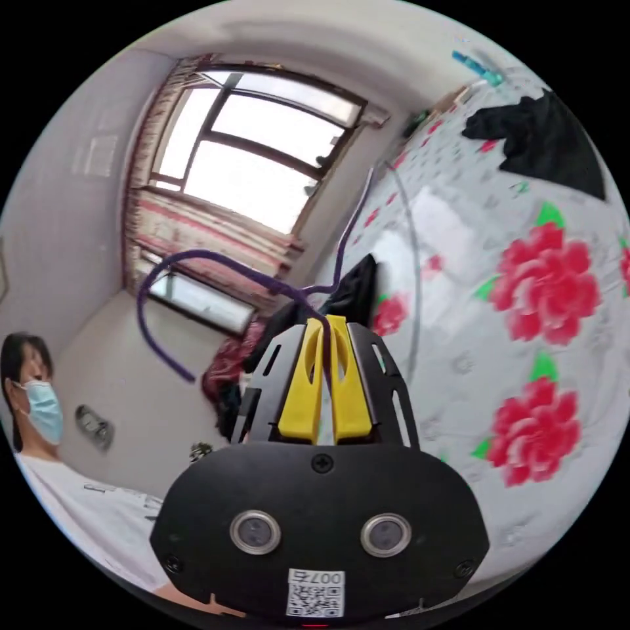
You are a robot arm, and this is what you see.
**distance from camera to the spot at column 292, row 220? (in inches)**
70.4 inches.

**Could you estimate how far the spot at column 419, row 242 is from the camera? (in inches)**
18.5 inches.

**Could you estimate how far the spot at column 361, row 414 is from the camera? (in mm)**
63 millimetres.

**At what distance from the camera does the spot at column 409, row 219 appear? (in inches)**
22.5 inches.

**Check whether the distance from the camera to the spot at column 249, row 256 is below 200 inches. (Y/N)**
Y.

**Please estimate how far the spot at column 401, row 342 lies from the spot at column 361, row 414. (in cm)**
37.1 centimetres.

